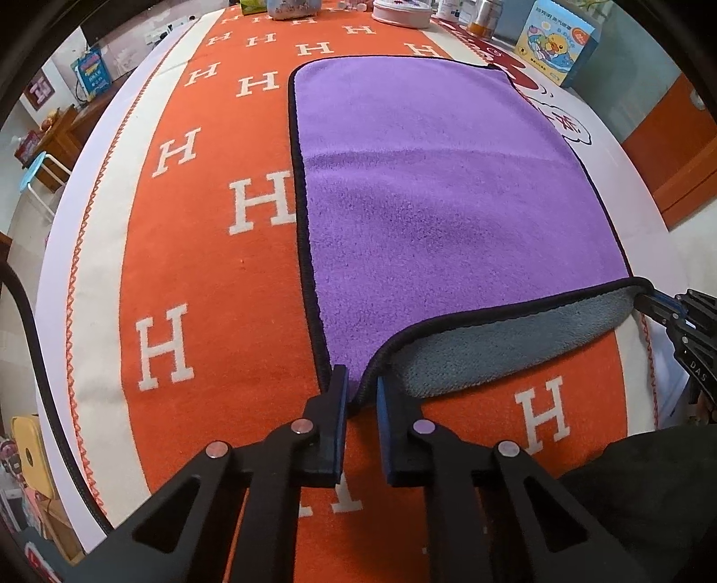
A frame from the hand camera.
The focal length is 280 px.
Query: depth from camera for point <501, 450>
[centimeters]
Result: ~6.4 centimeters.
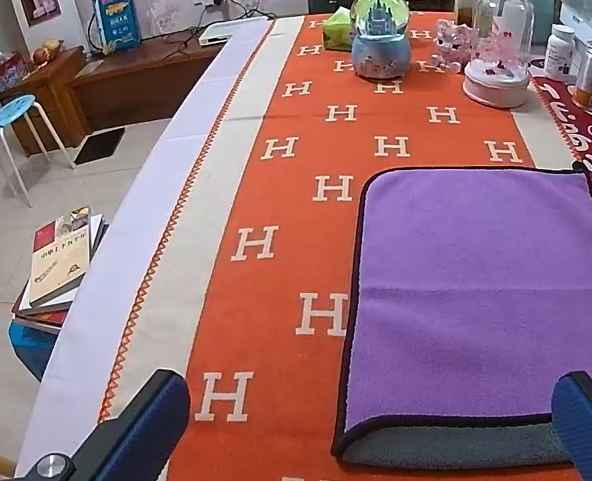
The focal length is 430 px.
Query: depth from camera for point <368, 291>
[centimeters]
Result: ~39.2 centimeters.
